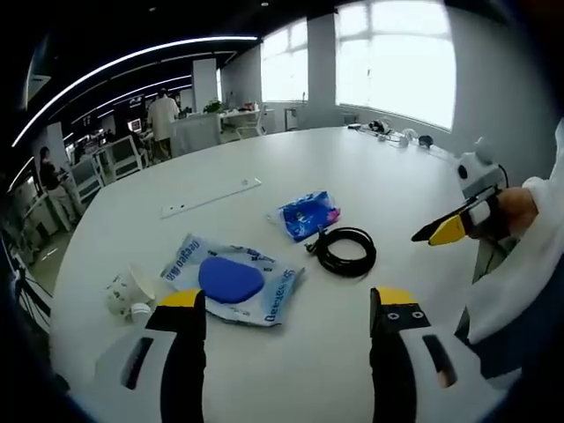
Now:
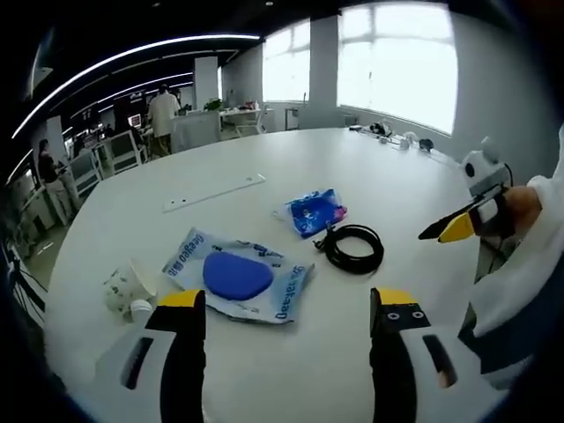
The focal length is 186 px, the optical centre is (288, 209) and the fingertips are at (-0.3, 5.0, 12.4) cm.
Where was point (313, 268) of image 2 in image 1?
[303, 272]
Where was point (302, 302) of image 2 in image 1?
[292, 305]
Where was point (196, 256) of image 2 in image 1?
[192, 261]
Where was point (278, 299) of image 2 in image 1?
[268, 302]
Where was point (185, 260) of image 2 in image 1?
[182, 265]
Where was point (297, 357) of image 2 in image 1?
[285, 358]
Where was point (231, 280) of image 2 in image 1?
[224, 284]
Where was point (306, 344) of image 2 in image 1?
[296, 345]
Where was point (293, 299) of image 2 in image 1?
[282, 302]
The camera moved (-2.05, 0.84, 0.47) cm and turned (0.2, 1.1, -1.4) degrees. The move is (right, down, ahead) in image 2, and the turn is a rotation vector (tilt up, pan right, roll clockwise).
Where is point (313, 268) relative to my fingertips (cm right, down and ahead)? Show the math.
In image 1: (303, 272)
Lens distortion: small
Without the rotation = (303, 272) rotated by (-0.2, -1.1, 1.4) degrees = (298, 273)
Disparity in x = 298 - 313 = -15 px
Pixels from centre = 298 - 288 = 10 px
Depth = (focal length * move right - pixels from centre * move ahead) / disparity = (186 * (-2.05) - 10 * 0.47) / (-15) = (-381.3 - 4.7) / (-15) = -386 / (-15) = 25.7 cm
Right of the camera: about 3.6 cm
Down from the camera: about 8.5 cm
From the fingertips = (right, down, depth) - fingertips = (3.6, 8.5, 25.7) - (-0.3, 5.0, 12.4) = (3.9, 3.5, 13.3) cm
Would closing now pinch that exact spot? no
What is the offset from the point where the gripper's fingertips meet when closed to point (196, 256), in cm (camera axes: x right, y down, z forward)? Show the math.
In image 1: (192, 261)
Lens distortion: too large to triangulate
Depth by eye: about 27.1 cm
Right of the camera: about -15.1 cm
Down from the camera: about 7.8 cm
From the fingertips = (right, down, depth) - fingertips = (-15.1, 7.8, 27.1) - (-0.3, 5.0, 12.4) = (-14.8, 2.8, 14.7) cm
Would closing now pinch that exact spot? no
